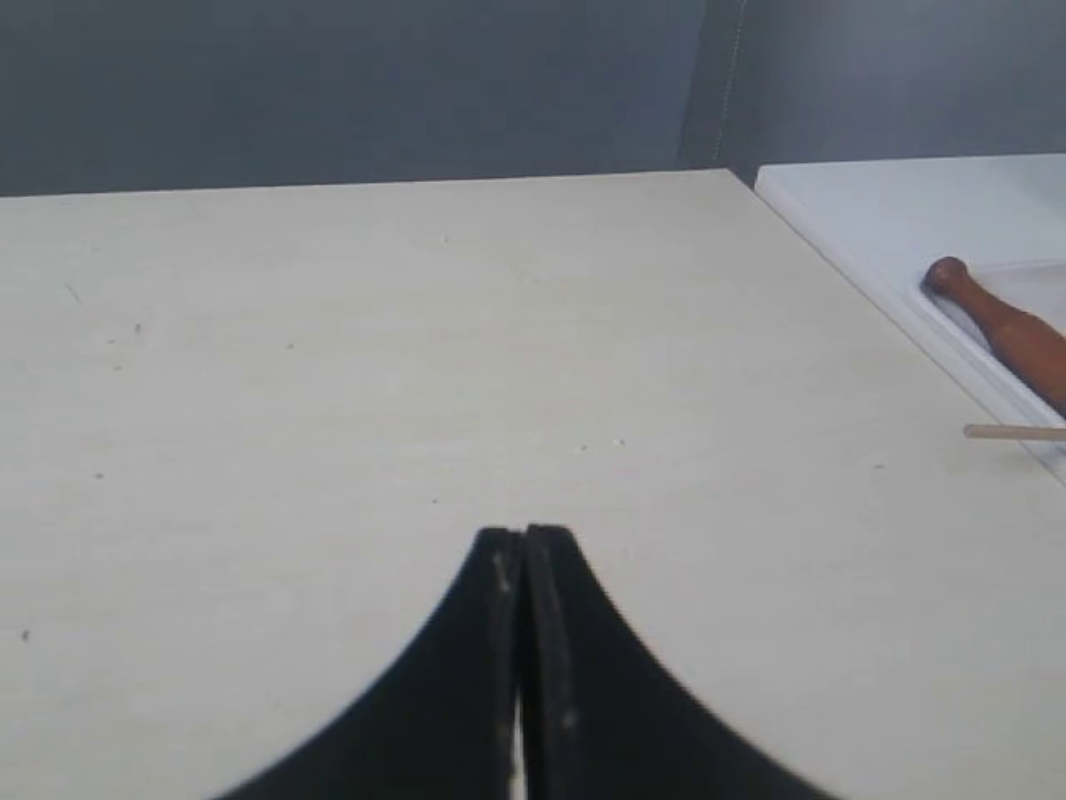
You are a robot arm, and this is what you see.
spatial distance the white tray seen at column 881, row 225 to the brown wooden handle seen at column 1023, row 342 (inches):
7.0
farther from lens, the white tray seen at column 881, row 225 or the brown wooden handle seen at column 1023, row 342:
white tray
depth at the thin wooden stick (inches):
15.5
